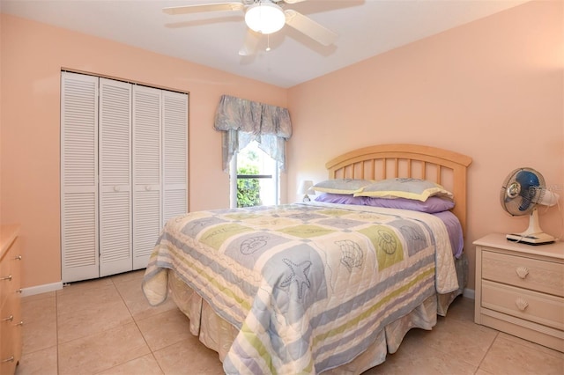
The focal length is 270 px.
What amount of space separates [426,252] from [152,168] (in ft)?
9.55

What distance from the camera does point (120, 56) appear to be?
9.48ft

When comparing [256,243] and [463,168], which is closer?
[256,243]

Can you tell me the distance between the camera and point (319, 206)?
2830 millimetres

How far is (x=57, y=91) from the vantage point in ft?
8.45

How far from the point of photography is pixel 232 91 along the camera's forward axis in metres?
3.73

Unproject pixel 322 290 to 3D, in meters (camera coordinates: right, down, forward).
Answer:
(0.17, 0.45, 1.17)

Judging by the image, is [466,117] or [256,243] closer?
[256,243]

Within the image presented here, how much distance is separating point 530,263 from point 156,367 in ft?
7.91

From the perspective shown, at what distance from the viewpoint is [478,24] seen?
7.92 feet

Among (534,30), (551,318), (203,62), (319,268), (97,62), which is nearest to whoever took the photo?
(319,268)

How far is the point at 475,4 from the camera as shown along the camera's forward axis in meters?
2.21

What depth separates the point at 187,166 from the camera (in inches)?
134

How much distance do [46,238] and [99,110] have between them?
135 centimetres

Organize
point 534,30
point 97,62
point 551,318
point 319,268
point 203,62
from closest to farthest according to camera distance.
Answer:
point 319,268 → point 551,318 → point 534,30 → point 97,62 → point 203,62

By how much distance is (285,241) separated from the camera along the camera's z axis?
1.33m

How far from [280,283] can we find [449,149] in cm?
237

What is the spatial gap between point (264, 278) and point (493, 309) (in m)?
1.83

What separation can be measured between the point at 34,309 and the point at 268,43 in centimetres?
320

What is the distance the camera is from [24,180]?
95.9 inches

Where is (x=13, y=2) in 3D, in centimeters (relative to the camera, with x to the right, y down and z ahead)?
(-220, -152, 220)

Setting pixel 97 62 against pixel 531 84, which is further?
pixel 97 62

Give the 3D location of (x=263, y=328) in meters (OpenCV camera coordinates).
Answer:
(-0.07, 0.54, 1.03)
